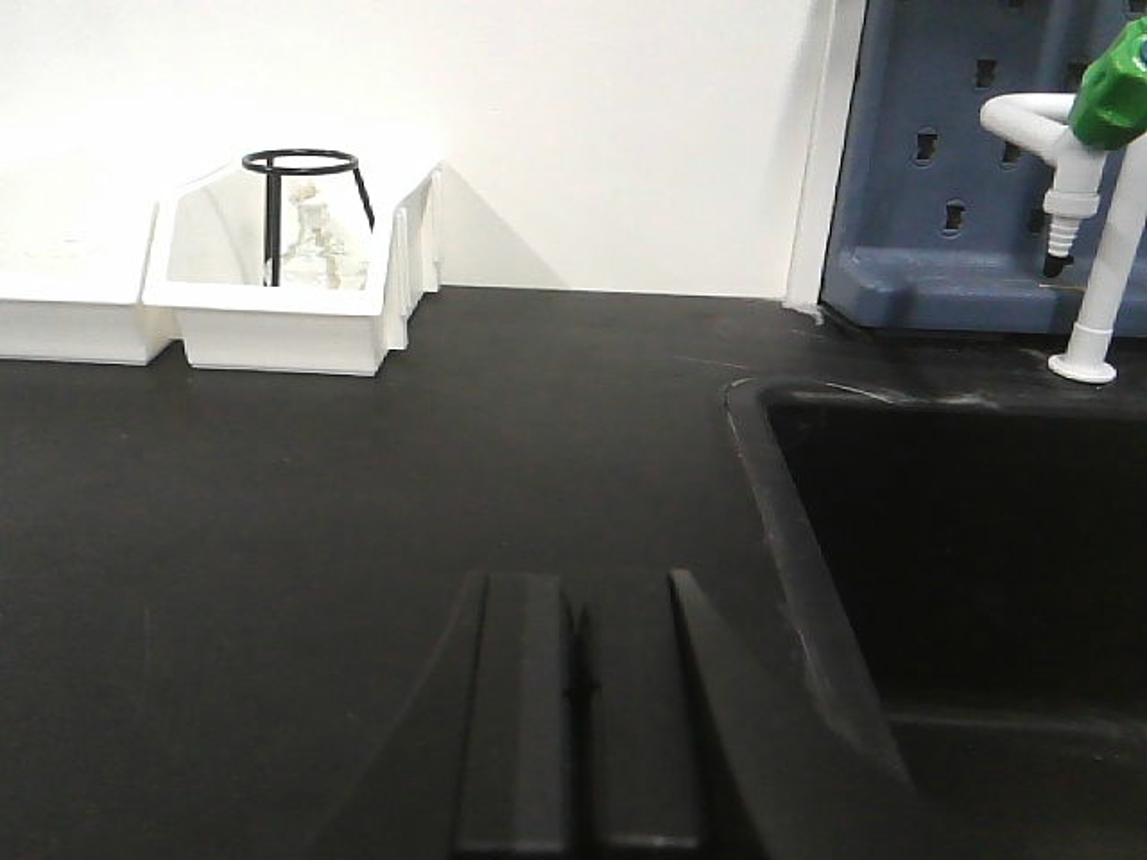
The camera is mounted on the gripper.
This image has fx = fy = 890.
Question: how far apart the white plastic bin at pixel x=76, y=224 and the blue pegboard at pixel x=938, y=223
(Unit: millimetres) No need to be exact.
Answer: 712

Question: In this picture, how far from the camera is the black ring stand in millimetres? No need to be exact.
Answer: 644

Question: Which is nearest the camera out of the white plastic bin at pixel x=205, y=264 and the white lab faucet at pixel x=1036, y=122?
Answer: white lab faucet

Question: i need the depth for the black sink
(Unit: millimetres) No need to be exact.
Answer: 651

